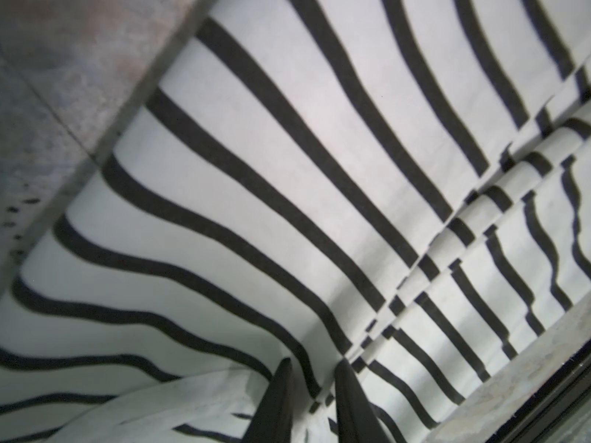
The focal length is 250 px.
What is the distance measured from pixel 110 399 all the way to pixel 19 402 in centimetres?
2.2

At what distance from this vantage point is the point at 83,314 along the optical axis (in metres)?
0.07

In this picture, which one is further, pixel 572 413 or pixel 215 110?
pixel 572 413

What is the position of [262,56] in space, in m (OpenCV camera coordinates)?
(-0.008, -0.036, 0.060)

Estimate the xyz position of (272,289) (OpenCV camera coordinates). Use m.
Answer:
(-0.008, 0.021, 0.084)

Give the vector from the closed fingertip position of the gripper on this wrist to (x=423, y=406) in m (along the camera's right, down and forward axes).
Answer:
(0.060, 0.036, 0.028)

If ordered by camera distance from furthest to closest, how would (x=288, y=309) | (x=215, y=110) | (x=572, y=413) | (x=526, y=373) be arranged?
(x=572, y=413)
(x=526, y=373)
(x=288, y=309)
(x=215, y=110)

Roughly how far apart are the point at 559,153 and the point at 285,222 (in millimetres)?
97

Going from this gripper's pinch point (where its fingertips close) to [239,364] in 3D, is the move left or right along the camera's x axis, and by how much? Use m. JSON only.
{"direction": "left", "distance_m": 0.027}

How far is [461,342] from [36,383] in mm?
160

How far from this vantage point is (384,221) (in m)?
0.08

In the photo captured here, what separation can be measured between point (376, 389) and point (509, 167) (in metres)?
0.11

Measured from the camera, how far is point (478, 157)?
7.5 cm

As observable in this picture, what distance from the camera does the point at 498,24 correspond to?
0.06m

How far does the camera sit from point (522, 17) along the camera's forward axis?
0.06m

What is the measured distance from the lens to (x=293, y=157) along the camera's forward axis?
0.07 meters

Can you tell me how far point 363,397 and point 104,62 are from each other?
107 millimetres

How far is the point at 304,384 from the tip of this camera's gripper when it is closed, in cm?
0.7

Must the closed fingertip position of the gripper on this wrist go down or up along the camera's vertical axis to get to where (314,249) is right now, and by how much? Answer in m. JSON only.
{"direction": "up", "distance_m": 0.044}

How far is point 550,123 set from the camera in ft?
0.26

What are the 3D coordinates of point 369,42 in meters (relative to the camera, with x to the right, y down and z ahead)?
(0.018, -0.041, 0.061)

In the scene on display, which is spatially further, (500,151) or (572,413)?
(572,413)

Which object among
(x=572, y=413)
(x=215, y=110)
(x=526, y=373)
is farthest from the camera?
(x=572, y=413)

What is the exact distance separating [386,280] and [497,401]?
6.43 inches

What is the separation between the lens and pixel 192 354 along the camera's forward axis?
8.9 centimetres

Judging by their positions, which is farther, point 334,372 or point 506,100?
point 334,372

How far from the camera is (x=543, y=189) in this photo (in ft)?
0.29
